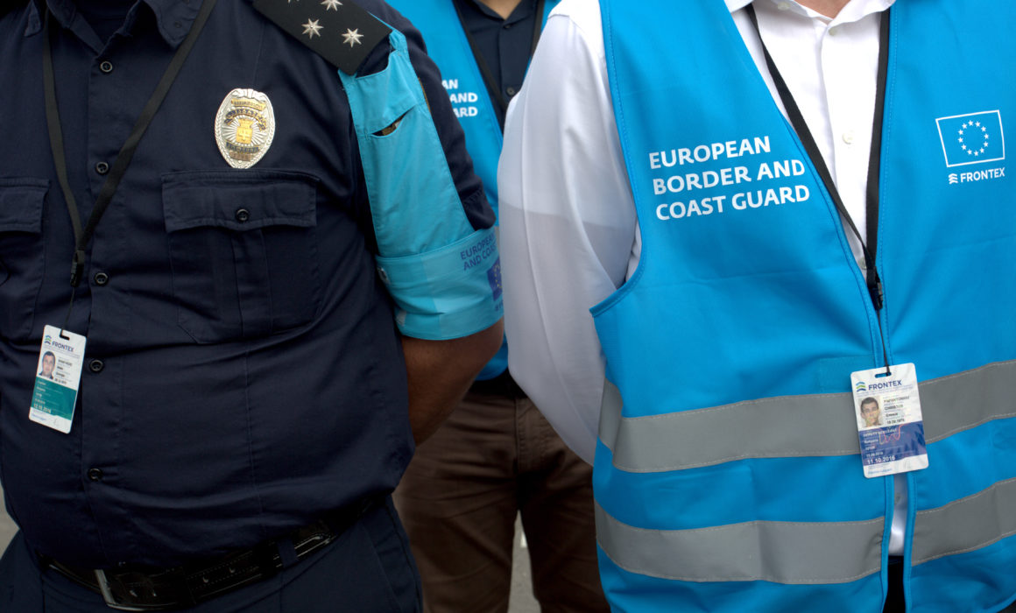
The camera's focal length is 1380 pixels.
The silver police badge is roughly 0.05 m across.
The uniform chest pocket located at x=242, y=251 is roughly 0.13 m across.
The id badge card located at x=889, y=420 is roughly 0.05 m across.
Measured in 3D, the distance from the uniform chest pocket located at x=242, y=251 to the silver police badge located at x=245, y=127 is 0.11 m.
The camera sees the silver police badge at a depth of 1.23 m.
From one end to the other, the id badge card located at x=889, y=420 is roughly 0.08 m.
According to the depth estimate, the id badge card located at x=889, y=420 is 1.08 m from the camera.
